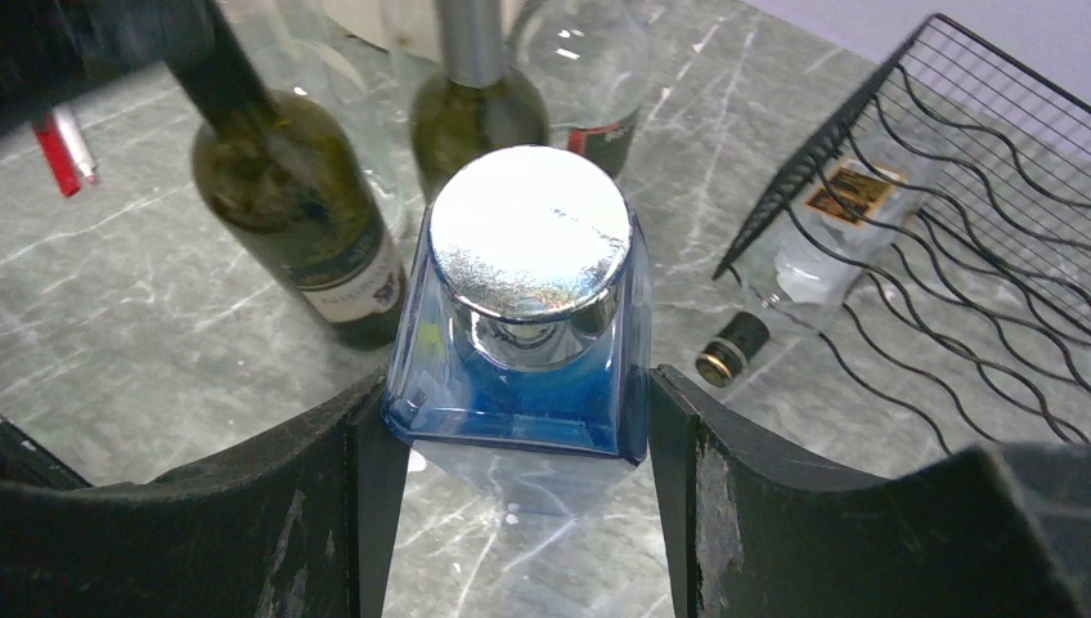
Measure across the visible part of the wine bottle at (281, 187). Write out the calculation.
Actual size ≈ 7.2 cm
Opposite edges: (233, 235), (341, 130)
Size in pixels = √((341 − 233)² + (235 − 130)²) = 151 px
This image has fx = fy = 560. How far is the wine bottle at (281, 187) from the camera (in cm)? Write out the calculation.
Distance from the camera = focal length × actual size ÷ size in pixels = 560 × 7.2 ÷ 151 = 26.7 cm
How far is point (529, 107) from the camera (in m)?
0.27
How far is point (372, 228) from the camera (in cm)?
31.3
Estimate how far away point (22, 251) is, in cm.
44.2
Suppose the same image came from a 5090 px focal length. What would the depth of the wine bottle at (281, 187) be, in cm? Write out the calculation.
Distance from the camera = focal length × actual size ÷ size in pixels = 5090 × 7.2 ÷ 151 = 242.7 cm
